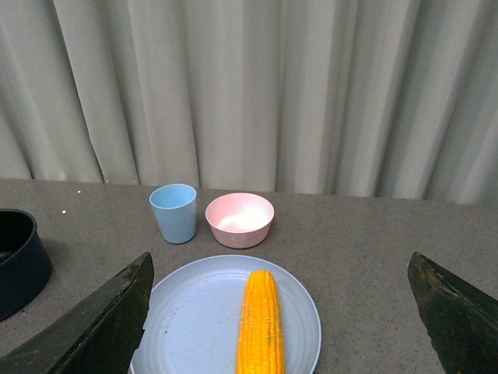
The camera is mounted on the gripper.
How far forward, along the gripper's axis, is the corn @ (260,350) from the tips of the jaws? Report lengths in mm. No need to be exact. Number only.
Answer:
116
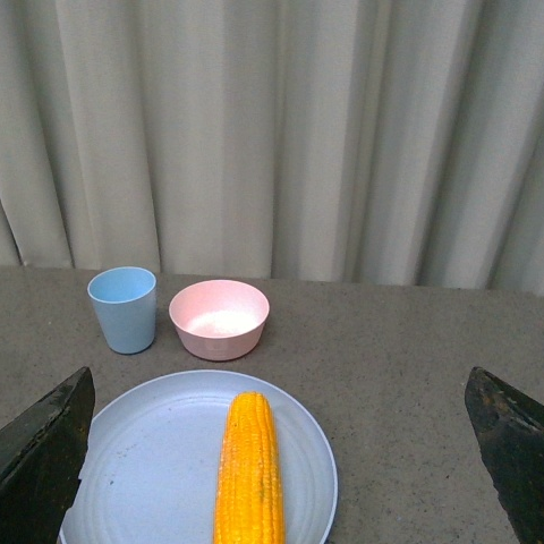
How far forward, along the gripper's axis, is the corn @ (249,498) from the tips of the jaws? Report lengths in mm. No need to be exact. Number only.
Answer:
125
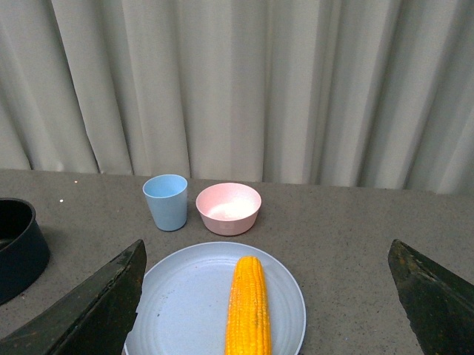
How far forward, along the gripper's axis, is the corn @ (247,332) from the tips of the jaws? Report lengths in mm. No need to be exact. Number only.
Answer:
116
